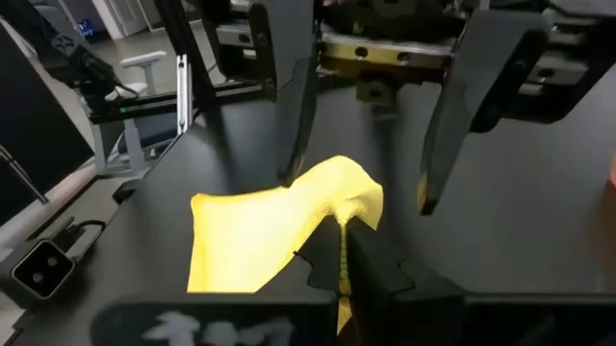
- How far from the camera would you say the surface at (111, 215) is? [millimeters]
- 386 millimeters
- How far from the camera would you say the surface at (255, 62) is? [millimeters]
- 185 millimeters
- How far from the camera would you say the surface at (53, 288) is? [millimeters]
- 294 millimeters
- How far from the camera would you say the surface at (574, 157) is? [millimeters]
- 316 millimeters
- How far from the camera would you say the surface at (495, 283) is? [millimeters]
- 227 millimeters
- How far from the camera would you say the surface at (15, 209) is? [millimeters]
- 2023 millimeters
